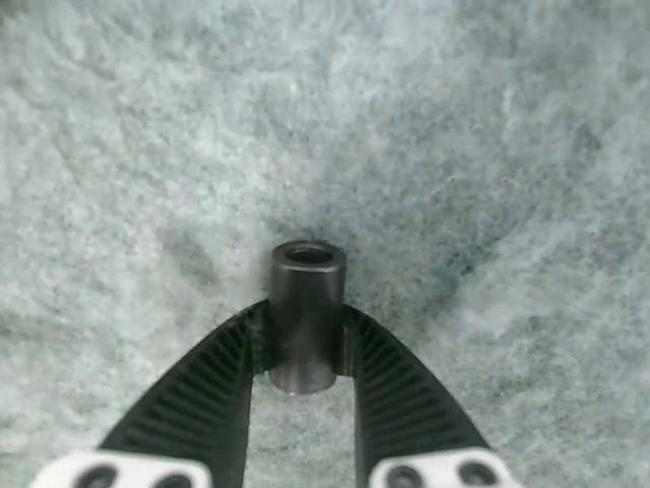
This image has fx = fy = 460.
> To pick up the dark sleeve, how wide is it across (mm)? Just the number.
16
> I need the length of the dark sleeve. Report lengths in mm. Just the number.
38
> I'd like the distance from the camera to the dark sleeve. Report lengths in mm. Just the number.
102
